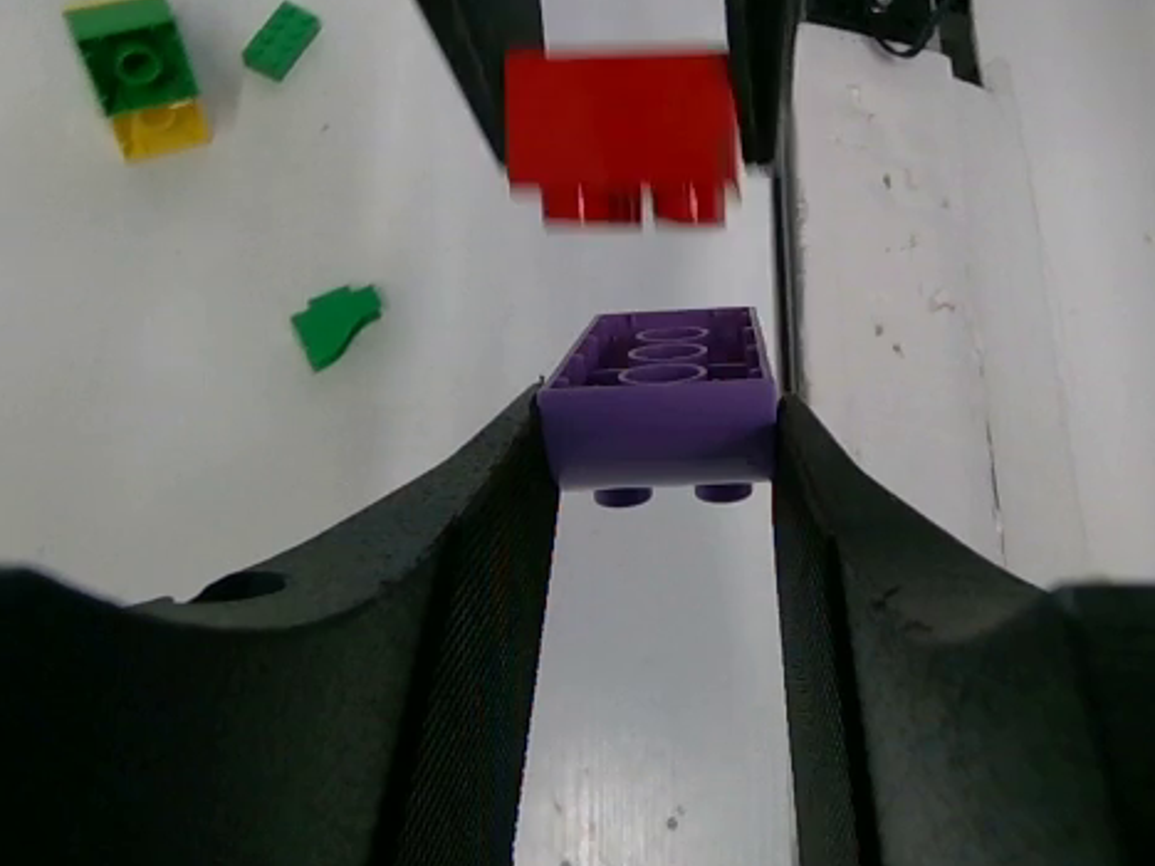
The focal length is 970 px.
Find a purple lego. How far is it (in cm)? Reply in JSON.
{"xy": [698, 429], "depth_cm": 13.1}
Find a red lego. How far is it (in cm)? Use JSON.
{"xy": [604, 132], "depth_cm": 13.2}
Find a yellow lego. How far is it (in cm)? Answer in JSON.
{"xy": [149, 132], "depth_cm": 36.0}
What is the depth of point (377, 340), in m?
0.37
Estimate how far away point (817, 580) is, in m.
0.09
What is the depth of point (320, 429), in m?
0.35
